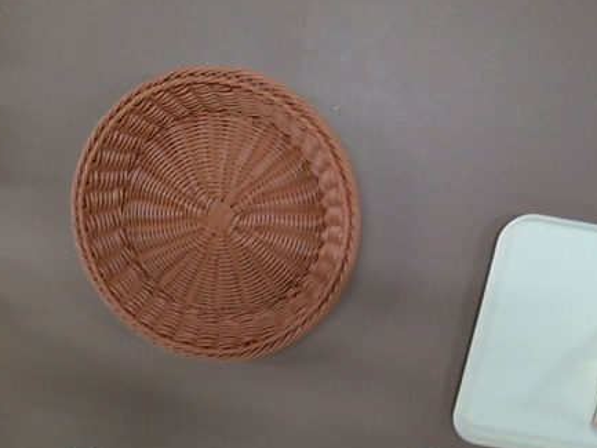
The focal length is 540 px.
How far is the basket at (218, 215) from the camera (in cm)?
53.4
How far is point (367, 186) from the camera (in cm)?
56.4
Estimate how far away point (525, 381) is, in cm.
59.5
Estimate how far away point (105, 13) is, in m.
0.547
